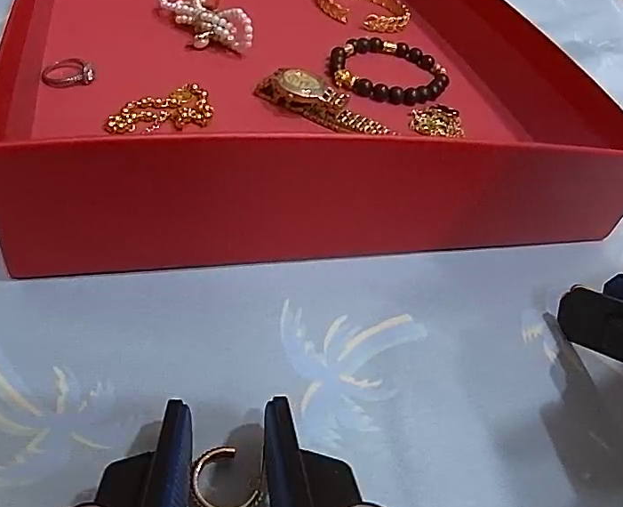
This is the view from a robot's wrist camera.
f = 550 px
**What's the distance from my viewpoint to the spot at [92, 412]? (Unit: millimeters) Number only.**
122

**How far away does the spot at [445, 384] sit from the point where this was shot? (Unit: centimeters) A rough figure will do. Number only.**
15

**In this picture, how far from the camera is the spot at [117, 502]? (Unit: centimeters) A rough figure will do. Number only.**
8

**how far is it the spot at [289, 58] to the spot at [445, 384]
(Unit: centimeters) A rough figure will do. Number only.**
18

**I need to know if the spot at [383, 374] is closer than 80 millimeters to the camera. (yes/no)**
no

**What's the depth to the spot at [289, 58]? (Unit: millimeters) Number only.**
261

